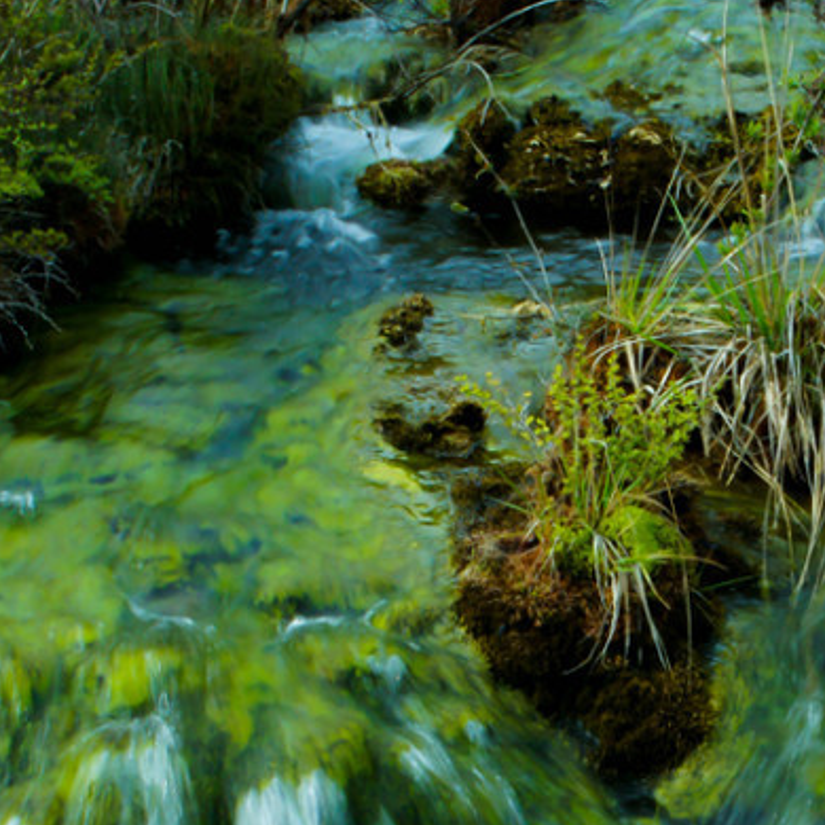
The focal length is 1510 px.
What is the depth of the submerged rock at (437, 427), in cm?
540.6
